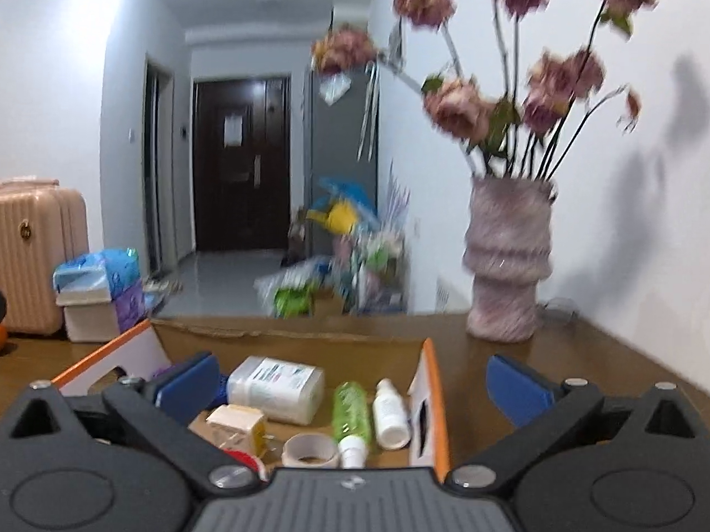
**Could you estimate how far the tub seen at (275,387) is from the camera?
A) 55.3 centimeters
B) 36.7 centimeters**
B

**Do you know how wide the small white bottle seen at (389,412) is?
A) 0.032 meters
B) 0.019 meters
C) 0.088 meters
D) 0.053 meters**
A

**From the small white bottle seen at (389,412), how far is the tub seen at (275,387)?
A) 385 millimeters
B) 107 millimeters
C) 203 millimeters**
B

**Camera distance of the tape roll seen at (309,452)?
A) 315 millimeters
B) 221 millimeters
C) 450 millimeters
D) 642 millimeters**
A

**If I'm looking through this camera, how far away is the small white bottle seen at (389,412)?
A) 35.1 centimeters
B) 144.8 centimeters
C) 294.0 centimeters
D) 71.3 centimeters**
A

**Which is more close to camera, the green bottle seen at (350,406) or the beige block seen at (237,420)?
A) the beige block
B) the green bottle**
A

